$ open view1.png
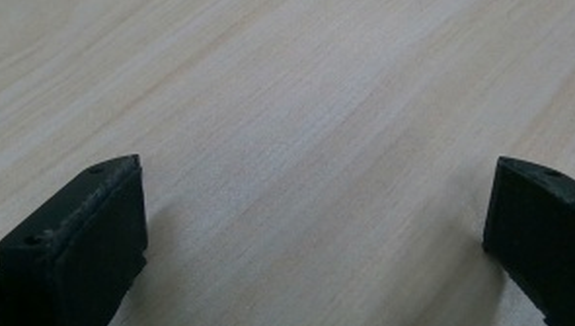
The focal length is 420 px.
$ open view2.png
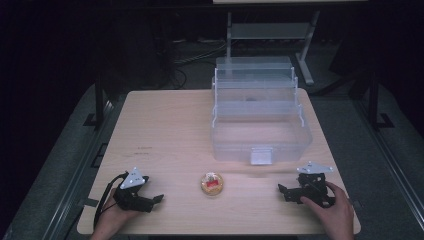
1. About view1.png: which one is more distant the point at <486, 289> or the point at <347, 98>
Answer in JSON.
{"value": "point at <347, 98>"}
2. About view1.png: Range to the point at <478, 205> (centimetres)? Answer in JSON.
{"value_cm": 11.1}
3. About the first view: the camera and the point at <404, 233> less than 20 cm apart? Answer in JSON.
{"value": true}
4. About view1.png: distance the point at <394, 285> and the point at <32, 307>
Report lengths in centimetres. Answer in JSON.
{"value_cm": 7.6}
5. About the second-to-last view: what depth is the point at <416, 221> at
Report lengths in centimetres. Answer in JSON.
{"value_cm": 10.9}
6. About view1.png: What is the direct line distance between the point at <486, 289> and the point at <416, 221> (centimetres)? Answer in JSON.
{"value_cm": 2.2}
